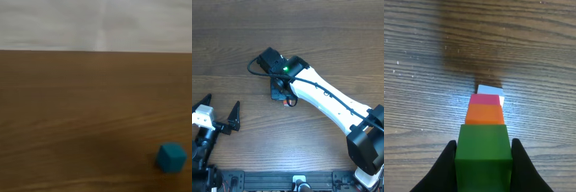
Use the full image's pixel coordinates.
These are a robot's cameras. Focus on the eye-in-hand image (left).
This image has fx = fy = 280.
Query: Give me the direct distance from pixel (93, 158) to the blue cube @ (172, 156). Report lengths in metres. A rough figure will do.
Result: 0.10 m
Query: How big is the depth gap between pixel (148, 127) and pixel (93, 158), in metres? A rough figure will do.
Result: 0.08 m
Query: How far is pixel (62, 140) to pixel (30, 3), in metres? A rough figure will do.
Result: 0.34 m
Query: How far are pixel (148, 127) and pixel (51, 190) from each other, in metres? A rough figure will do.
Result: 0.20 m
